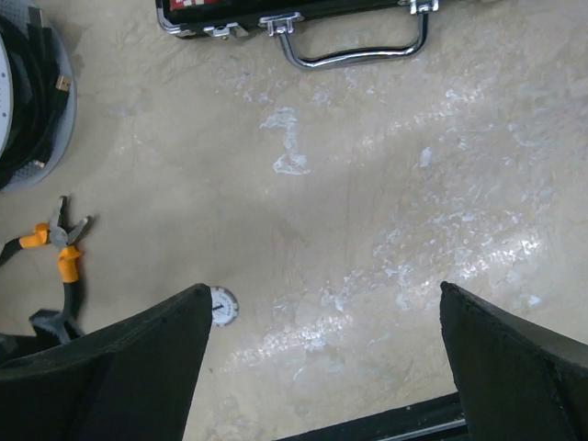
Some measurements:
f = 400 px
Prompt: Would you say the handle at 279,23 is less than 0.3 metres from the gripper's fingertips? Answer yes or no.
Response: Yes.

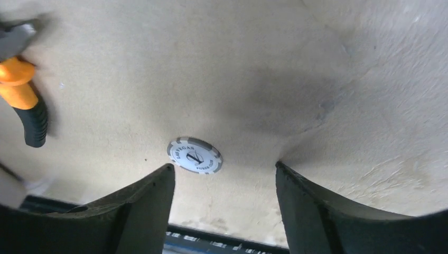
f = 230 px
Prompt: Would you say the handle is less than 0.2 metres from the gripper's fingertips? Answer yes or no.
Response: Yes.

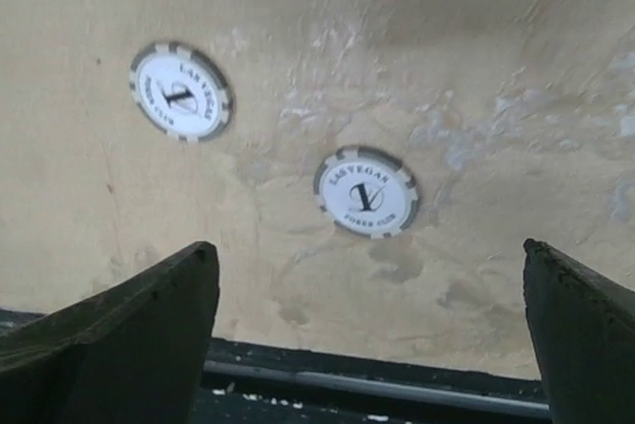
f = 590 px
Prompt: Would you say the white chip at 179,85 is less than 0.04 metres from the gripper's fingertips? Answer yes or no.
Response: No.

